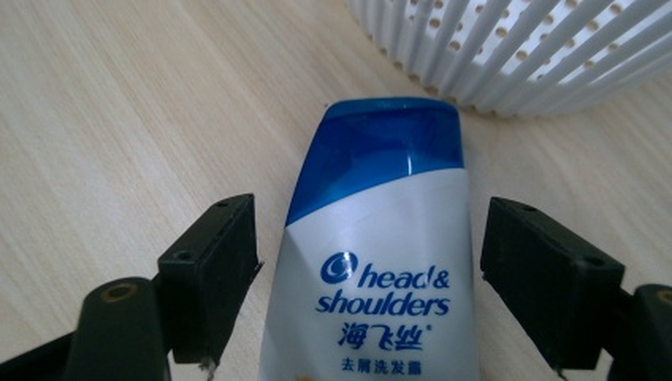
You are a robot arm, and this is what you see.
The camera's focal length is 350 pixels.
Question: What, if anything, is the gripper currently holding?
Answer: Nothing; its jaws are open.

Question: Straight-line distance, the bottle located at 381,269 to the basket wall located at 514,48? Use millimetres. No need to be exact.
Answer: 65 mm.

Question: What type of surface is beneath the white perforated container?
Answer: The white perforated container is on a light wood-grain surface.

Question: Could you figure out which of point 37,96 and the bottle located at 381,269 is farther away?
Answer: Point 37,96.

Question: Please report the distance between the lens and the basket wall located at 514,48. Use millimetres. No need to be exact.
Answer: 87 mm.

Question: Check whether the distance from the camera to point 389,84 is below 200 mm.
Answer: Yes.

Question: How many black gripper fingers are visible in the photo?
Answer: Two black gripper fingers are visible.

